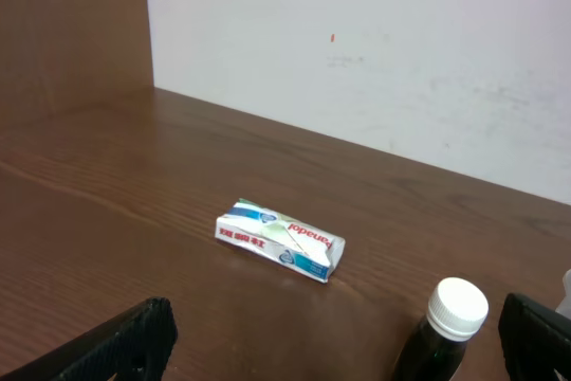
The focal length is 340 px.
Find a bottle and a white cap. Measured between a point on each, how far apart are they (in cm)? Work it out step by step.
Bottle: at (430, 355), depth ≈ 19.3 cm
White cap: at (459, 305), depth ≈ 18.3 cm
Difference across the image ≈ 3.4 cm
Depth difference = 19.3 − 18.3 = 1.0 cm
Distance = √(difference across the image² + depth difference²) = √(3.4² + 1.0²) = 3.5 cm
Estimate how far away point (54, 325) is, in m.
0.25
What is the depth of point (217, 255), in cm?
33.6
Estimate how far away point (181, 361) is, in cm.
24.4
